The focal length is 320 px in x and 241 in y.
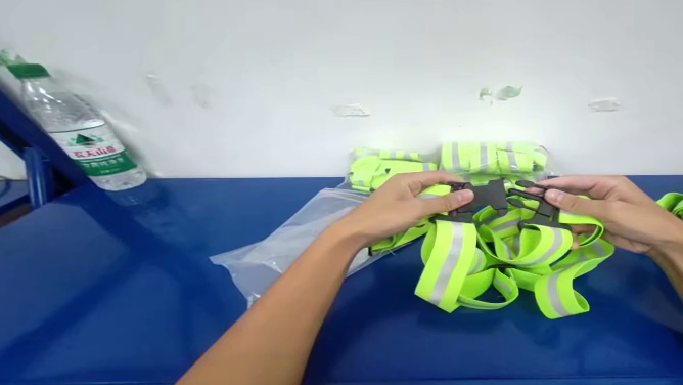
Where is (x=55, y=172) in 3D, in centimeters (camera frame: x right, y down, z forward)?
(-43.8, -3.9, 64.9)

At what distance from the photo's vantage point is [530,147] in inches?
15.97

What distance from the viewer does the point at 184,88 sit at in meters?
0.529

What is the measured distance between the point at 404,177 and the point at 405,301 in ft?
0.599

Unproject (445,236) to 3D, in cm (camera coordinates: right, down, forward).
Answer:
(8.8, 5.0, 26.1)

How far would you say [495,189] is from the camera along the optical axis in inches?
10.95

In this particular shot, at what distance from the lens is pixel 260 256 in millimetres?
365

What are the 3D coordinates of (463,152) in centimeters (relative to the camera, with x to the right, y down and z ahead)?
(17.2, -7.6, 43.1)

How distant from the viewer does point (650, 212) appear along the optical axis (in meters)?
0.204

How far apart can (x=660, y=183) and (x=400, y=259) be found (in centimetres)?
53.3

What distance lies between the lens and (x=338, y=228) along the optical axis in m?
0.276

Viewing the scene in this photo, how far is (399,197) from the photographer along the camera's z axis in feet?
0.936

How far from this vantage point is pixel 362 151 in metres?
0.506

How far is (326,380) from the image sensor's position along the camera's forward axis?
293mm
